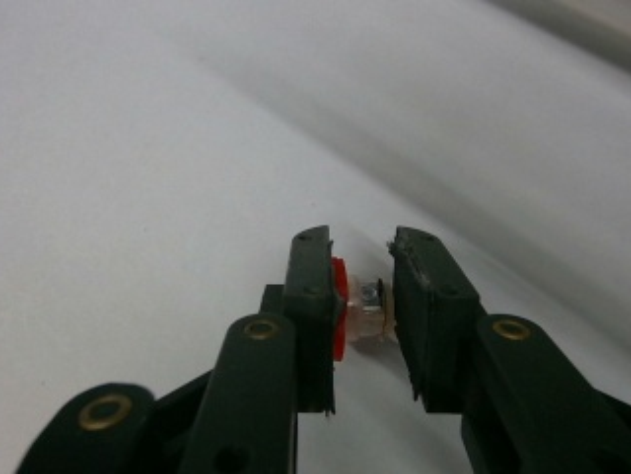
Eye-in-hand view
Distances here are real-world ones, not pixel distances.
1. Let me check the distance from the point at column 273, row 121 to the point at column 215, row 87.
2.5 cm
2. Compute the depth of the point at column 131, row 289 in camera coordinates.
13.2 cm
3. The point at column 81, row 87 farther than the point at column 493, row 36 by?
2.3 cm
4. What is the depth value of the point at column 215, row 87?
14.5 cm
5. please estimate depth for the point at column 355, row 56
13.8 cm
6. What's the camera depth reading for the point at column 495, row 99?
12.6 cm
